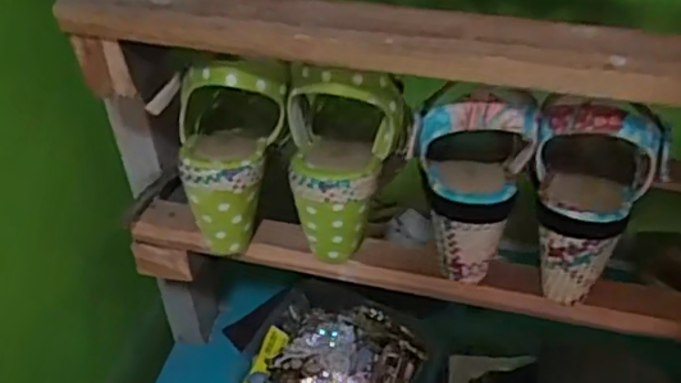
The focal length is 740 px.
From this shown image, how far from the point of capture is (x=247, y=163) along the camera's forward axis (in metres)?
0.504

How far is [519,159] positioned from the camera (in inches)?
20.11

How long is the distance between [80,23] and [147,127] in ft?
0.475

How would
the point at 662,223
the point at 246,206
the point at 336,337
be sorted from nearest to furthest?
the point at 246,206 → the point at 336,337 → the point at 662,223

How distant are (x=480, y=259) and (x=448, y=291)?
0.163ft

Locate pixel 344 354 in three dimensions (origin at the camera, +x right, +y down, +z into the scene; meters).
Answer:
(0.004, 0.156, 0.697)

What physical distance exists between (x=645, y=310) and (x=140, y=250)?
39.3 centimetres

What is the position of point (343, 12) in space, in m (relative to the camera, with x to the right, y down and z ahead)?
(0.001, -0.104, 0.438)

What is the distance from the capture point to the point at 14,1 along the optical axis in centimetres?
57.3

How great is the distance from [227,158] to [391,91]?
0.394ft

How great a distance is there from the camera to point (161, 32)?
18.23 inches

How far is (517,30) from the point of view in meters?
0.421

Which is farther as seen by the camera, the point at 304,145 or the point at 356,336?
the point at 356,336

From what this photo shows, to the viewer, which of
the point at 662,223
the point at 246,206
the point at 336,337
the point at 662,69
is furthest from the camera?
the point at 662,223

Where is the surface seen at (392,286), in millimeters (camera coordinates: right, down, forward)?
(39, 73, 560)

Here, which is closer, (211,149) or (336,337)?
(211,149)

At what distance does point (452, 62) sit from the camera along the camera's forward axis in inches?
16.50

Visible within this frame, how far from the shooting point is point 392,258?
0.561 m

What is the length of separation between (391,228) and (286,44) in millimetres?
506

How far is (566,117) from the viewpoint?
46.9 centimetres

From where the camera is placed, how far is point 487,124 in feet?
1.537

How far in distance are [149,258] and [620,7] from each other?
50.0 centimetres

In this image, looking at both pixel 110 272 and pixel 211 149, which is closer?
pixel 211 149
